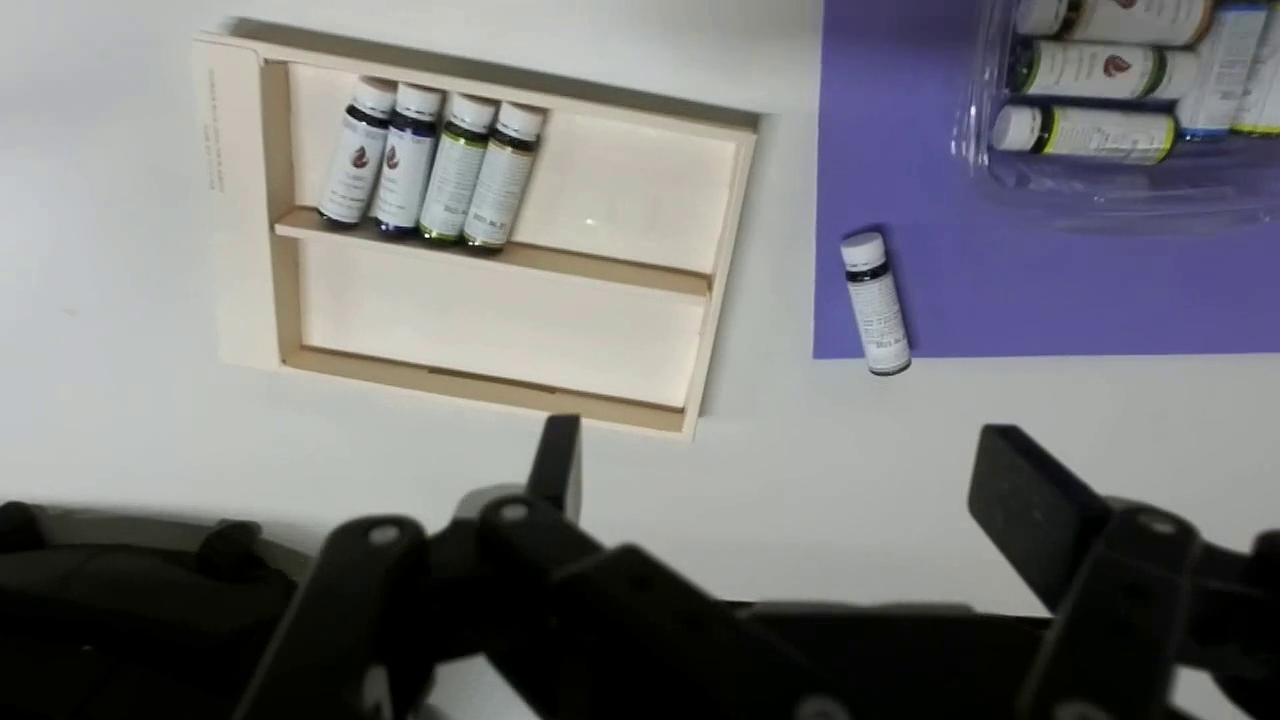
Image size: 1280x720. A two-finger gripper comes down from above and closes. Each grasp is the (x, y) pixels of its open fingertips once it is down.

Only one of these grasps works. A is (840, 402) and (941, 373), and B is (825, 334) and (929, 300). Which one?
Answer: B

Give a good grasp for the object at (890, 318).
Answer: [[832, 311], [913, 290]]

